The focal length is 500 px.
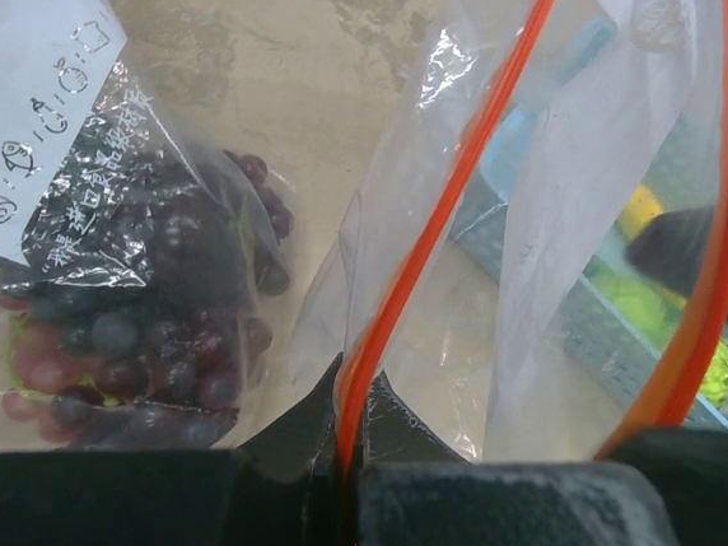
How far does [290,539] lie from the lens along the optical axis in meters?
0.052

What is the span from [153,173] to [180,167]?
10mm

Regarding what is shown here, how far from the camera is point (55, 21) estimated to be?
0.176 meters

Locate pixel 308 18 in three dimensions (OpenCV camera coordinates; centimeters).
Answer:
(-4.3, -19.8, 38.7)

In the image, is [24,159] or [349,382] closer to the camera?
[349,382]

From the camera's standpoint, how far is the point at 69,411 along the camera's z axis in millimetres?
201

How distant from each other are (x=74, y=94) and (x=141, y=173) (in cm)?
3.4

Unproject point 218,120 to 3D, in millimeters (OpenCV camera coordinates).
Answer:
(-99, -104, 340)

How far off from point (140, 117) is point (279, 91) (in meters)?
0.193

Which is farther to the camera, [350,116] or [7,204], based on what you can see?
[350,116]

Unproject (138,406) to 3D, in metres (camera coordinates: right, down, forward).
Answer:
(-0.089, 0.053, 0.197)

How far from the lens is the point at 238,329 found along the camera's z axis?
0.725ft

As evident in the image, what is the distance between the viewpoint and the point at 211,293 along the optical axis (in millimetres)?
208

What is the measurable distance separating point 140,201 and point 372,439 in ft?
0.457

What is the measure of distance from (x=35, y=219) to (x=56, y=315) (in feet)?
0.185

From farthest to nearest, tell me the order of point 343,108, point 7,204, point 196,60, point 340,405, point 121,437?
point 343,108 > point 196,60 > point 121,437 > point 7,204 > point 340,405

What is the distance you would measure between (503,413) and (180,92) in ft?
0.942

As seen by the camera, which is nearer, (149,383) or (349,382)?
(349,382)

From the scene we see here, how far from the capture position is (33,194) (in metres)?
0.168

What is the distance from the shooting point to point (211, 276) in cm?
20.5

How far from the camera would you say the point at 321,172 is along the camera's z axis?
14.09 inches

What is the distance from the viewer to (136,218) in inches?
7.16

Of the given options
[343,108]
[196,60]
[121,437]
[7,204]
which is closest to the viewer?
[7,204]
